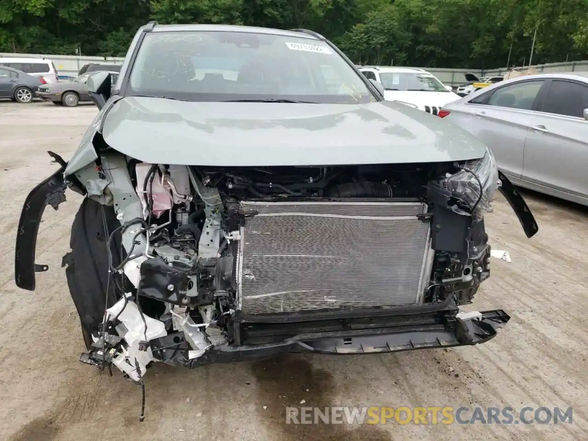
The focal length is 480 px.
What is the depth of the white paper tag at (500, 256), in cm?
283.4
